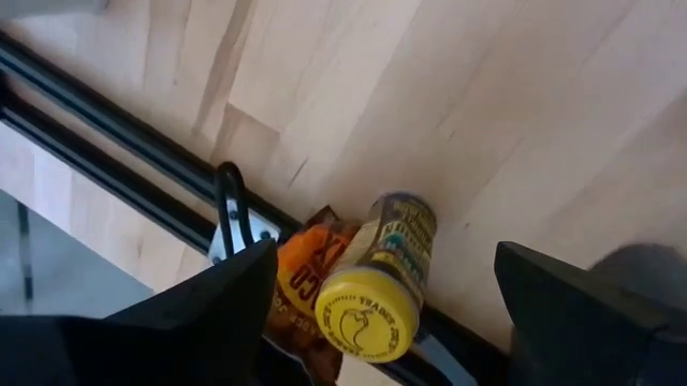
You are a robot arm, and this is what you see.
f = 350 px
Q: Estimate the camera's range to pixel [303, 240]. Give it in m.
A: Around 0.230 meters
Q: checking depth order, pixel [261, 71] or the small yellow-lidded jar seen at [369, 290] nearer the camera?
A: The small yellow-lidded jar seen at [369, 290]
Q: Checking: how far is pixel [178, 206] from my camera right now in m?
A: Around 0.309 meters
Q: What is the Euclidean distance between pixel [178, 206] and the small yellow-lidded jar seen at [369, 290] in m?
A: Around 0.223 meters
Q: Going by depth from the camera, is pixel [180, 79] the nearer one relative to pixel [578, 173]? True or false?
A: False
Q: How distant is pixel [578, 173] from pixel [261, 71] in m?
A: Around 0.217 meters
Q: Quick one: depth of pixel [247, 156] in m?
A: Around 0.278 meters
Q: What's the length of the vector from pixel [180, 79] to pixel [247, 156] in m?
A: Around 0.077 meters
